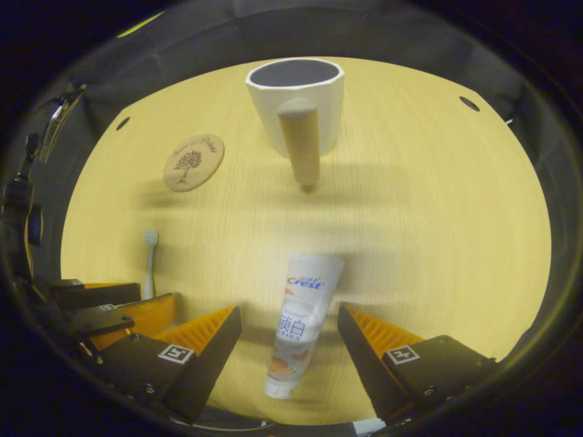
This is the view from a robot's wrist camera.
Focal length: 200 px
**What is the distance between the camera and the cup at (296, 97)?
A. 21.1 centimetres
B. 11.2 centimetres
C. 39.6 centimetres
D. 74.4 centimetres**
B

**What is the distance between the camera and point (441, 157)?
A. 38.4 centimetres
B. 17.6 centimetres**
B

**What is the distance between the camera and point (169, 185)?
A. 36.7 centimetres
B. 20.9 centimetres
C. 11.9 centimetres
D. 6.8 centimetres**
B

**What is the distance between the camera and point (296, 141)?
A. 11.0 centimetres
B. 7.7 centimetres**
A

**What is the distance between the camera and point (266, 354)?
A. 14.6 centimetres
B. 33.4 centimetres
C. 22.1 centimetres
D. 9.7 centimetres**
A

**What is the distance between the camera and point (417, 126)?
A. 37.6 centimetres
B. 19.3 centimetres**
B

